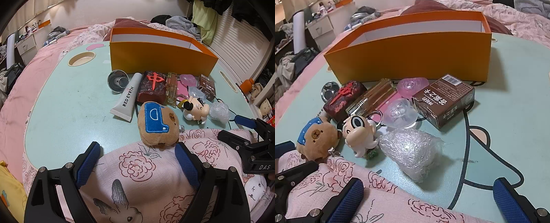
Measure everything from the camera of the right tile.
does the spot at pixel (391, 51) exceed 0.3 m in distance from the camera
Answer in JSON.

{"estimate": false}

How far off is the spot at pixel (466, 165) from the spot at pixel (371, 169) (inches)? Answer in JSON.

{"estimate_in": 3.9}

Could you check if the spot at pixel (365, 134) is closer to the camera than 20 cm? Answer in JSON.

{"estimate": true}

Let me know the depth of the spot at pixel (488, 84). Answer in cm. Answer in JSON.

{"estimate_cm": 19.5}

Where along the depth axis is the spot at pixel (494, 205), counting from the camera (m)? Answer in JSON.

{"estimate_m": 0.099}

